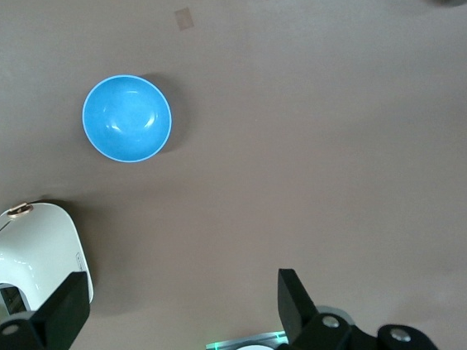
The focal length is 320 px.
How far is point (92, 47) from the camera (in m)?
0.503
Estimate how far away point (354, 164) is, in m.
0.579
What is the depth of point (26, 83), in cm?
51.3
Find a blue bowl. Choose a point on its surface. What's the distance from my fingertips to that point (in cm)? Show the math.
Where the fingertips would meet: pixel (185, 276), depth ≈ 16.4 cm
Blue bowl: pixel (126, 110), depth ≈ 52.3 cm
Forward = object depth − fingertip depth = 52.3 − 16.4 = 35.9 cm
Right of the fingertips ≈ -11.9 cm
Down from the fingertips ≈ -13.5 cm
Distance = √(forward² + right² + down²) = √(35.9² + (-11.9)² + (-13.5)²) = 40.2 cm
